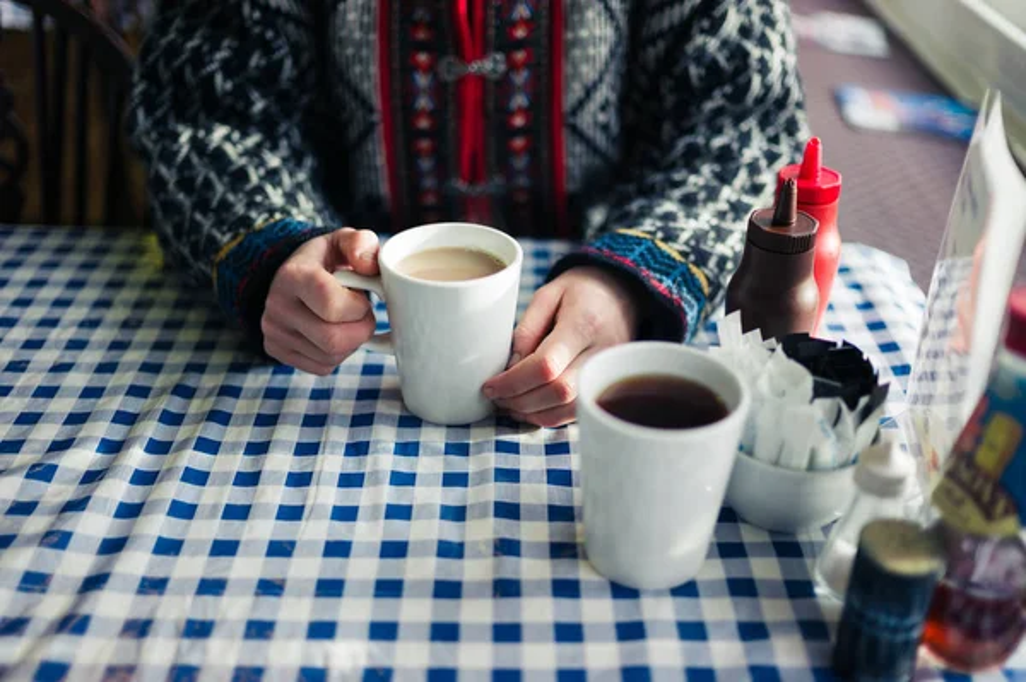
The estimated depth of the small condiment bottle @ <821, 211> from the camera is 91.9 centimeters.
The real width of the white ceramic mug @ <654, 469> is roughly 7.7 centimeters.
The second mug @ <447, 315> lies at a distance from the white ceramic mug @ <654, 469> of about 18.1 centimeters.
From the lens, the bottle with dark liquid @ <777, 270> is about 87.1 centimeters away.
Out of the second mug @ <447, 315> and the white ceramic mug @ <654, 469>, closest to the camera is the white ceramic mug.
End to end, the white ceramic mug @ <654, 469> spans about 12.8 centimeters.
